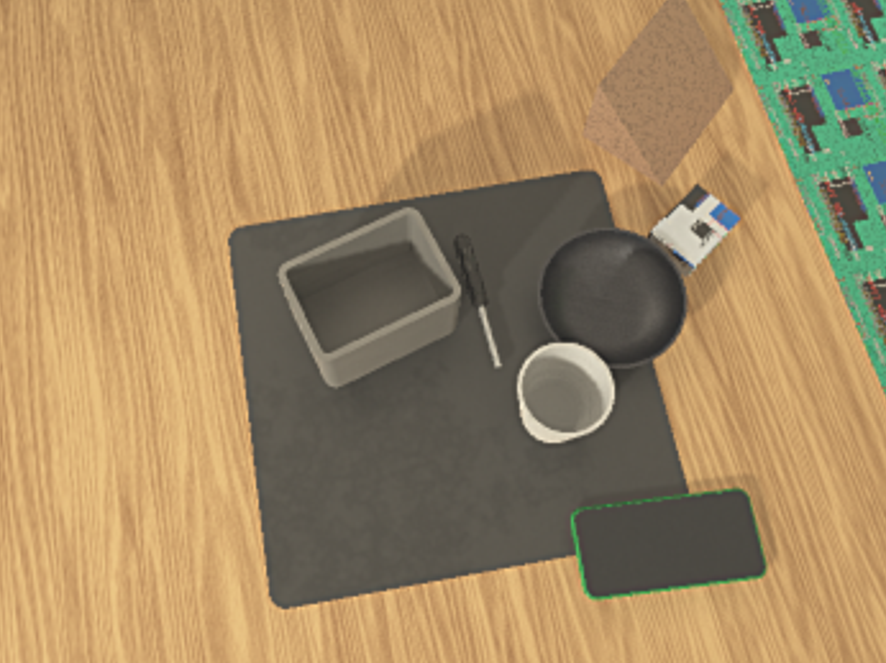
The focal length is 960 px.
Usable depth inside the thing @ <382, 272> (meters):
0.080
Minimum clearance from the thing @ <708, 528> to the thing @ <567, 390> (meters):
0.054
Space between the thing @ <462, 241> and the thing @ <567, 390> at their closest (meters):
0.029
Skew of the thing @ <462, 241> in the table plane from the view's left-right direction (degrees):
75
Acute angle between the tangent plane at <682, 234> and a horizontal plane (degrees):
1
